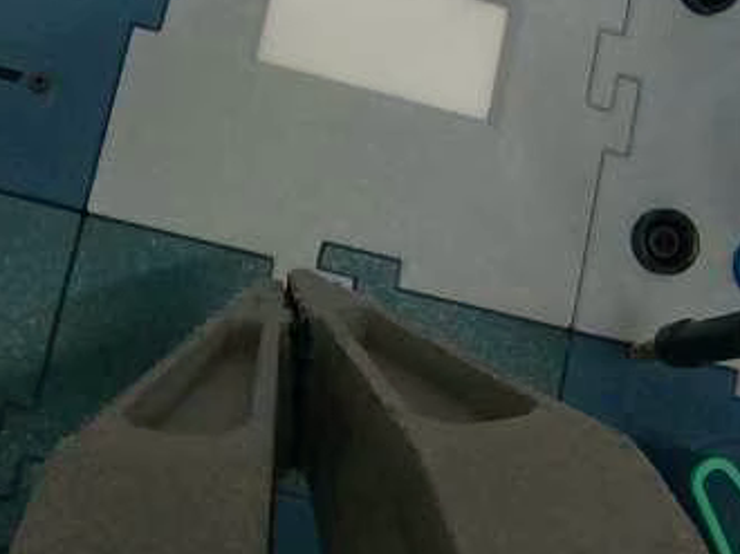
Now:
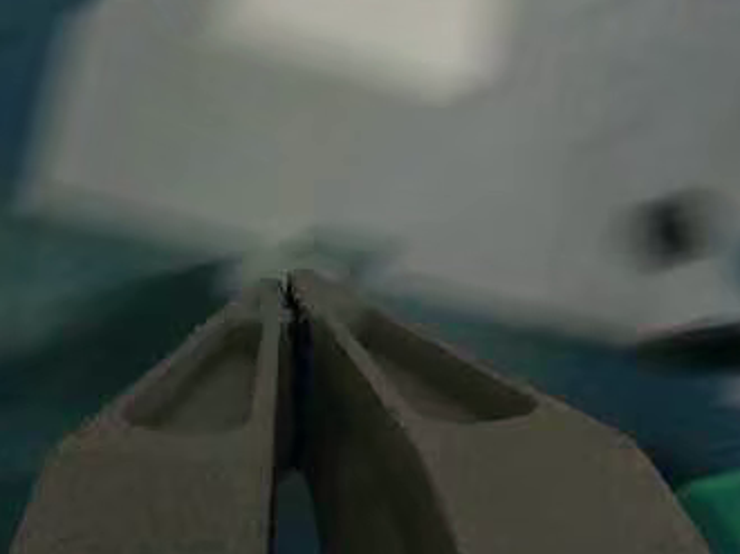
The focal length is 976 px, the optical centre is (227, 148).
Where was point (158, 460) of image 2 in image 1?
on the gripper
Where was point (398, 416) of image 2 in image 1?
on the gripper
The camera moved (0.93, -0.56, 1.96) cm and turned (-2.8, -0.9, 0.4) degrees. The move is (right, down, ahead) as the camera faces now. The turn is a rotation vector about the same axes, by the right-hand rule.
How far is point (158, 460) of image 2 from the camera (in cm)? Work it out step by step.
Same point in image 1: it moves with the camera, so can't triangulate
Depth ~ 8.1 cm
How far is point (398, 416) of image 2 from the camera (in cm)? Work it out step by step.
Same point in image 1: it moves with the camera, so can't triangulate
Depth ~ 8.9 cm
